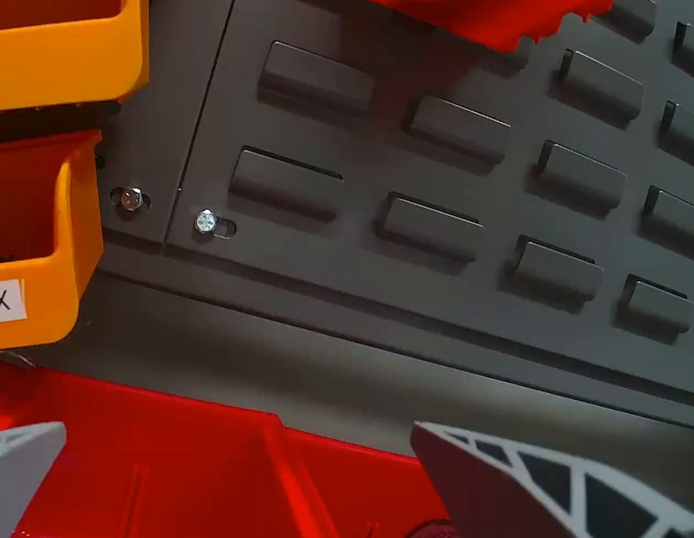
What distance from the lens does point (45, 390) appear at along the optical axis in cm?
18.9

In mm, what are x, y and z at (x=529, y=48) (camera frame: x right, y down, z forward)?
(94, -111, 280)

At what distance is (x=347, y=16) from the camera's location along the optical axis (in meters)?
0.25

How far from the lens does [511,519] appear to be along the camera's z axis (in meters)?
0.09

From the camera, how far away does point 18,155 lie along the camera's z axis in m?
0.18

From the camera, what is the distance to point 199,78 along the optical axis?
9.11 inches

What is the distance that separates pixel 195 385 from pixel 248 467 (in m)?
0.12

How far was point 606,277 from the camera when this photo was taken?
30.4 cm

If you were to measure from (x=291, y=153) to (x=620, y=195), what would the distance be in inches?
7.13

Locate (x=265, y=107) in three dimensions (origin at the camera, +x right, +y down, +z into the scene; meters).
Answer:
(-0.035, -0.074, 0.242)

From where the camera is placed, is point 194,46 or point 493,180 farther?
point 493,180

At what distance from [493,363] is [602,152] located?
0.13 meters

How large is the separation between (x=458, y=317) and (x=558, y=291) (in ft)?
0.19

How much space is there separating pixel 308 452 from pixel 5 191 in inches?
6.44

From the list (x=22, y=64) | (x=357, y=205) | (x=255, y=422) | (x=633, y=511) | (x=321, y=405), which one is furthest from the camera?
(x=321, y=405)

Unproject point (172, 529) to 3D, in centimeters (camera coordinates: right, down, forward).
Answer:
(-7.1, 11.2, 21.2)

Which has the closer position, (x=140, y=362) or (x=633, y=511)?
(x=633, y=511)

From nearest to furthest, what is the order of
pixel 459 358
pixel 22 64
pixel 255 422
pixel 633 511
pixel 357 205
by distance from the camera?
pixel 633 511
pixel 22 64
pixel 255 422
pixel 357 205
pixel 459 358

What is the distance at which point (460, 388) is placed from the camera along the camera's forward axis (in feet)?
1.25

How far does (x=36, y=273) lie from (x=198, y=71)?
13.2cm

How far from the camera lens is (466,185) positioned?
27.5cm

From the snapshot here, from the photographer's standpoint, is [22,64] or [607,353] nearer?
[22,64]

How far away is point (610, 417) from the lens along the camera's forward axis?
0.41 metres
